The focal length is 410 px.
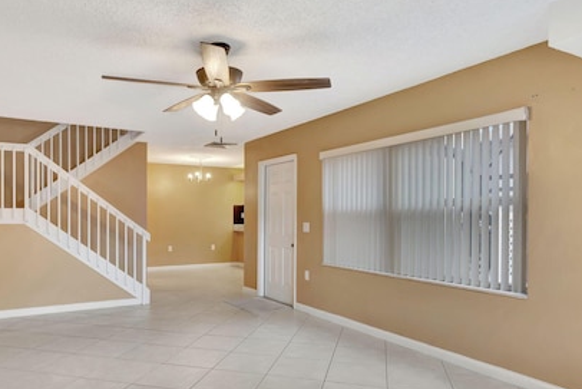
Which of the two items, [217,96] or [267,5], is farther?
[217,96]

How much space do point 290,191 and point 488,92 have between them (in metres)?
2.97

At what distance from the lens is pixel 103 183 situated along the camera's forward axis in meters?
6.21

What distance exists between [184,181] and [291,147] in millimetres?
4807

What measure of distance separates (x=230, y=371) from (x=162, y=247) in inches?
261

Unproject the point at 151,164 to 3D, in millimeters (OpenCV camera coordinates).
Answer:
(-3305, -687, 9381)

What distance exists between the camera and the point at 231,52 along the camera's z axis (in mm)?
3134

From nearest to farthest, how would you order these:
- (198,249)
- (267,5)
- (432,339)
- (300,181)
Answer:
1. (267,5)
2. (432,339)
3. (300,181)
4. (198,249)

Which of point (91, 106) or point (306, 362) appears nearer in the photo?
point (306, 362)

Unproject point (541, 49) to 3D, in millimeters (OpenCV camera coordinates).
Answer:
(1754, -1014, 3116)

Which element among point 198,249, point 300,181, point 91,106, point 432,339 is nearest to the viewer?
point 432,339

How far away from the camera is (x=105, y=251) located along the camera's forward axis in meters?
6.17

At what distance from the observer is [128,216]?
643 centimetres

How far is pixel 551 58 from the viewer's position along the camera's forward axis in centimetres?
305

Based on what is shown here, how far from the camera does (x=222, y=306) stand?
5.62m

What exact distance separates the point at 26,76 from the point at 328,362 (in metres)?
3.68

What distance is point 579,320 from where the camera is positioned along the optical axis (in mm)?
2818

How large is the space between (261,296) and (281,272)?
0.64m

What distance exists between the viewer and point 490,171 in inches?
131

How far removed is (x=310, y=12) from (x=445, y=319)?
2727 mm

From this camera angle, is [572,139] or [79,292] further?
[79,292]

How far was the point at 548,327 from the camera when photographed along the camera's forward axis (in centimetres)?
296

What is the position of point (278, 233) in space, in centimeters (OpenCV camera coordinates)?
(-21, 59, 606)
